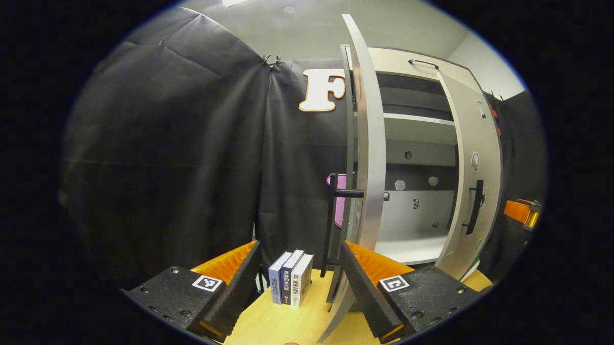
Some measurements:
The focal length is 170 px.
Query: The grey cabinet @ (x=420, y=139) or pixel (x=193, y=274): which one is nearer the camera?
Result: Pixel (x=193, y=274)
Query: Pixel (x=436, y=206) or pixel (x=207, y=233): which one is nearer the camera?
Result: Pixel (x=207, y=233)
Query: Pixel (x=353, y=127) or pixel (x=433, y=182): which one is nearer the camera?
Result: Pixel (x=353, y=127)
